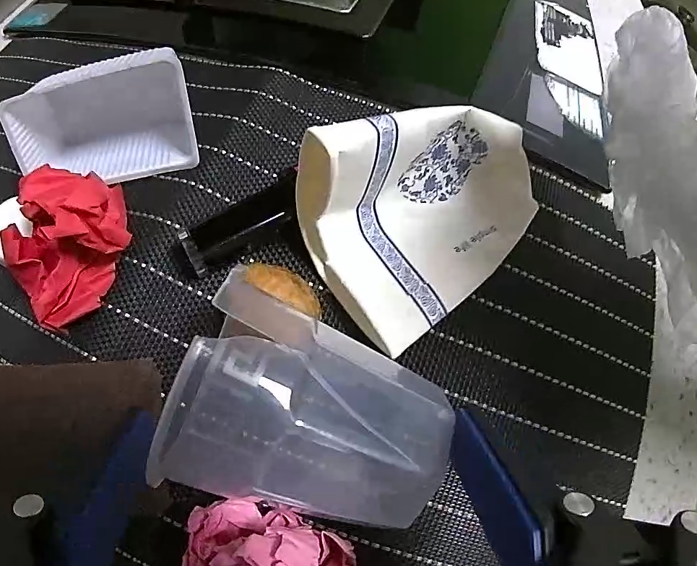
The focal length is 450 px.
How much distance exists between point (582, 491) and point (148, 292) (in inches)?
7.51

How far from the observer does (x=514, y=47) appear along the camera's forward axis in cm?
23.9

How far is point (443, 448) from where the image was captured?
0.356ft

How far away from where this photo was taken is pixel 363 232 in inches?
6.62

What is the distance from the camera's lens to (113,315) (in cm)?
15.2

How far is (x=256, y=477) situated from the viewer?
9.6 centimetres

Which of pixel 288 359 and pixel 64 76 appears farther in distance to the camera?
pixel 64 76

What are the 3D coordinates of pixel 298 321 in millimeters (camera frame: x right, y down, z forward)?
(-12, 10, 110)

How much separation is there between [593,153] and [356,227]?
150 mm

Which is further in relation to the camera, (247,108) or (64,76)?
(247,108)

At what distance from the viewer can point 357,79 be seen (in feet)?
0.691

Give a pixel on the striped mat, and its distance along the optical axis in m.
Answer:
[552, 389], 0.164 m

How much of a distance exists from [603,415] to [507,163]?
113mm

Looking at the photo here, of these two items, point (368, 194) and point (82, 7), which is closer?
point (368, 194)

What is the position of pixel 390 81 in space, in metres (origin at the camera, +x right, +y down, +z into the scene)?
(0.023, -0.104, 0.212)

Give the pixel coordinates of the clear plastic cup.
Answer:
(300, 432)

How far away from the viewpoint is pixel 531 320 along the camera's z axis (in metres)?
0.174

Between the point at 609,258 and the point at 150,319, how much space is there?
20.8 cm

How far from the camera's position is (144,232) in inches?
6.51
